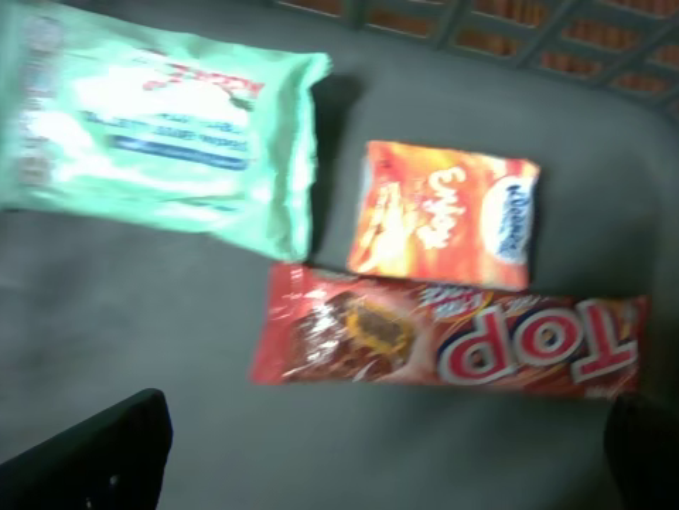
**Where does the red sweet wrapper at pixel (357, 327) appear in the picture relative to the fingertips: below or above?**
In the picture, the red sweet wrapper at pixel (357, 327) is above the fingertips.

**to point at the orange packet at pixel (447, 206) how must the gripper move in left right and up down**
That's 1.0 inches right and 0.4 inches up.

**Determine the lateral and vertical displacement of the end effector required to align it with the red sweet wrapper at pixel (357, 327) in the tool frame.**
It's 0.4 inches left and 1.5 inches down.

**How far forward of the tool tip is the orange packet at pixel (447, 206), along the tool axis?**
That'd be 3.9 inches.

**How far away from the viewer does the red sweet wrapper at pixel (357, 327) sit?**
Maybe 7.5 inches.

